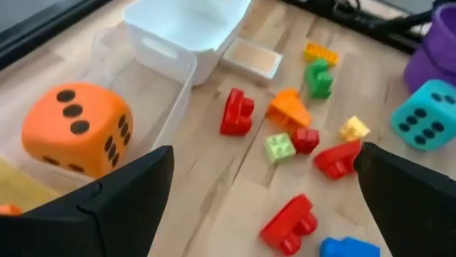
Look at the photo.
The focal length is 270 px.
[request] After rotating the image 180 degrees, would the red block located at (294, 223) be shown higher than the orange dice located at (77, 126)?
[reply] yes
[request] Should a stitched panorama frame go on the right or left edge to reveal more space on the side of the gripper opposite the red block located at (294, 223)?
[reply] left
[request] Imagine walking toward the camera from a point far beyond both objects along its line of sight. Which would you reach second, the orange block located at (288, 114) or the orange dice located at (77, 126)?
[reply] the orange dice
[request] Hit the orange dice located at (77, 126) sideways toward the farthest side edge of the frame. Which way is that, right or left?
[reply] right
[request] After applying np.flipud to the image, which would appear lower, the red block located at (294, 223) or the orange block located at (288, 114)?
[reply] the orange block
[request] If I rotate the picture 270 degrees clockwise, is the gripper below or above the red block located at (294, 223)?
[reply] below
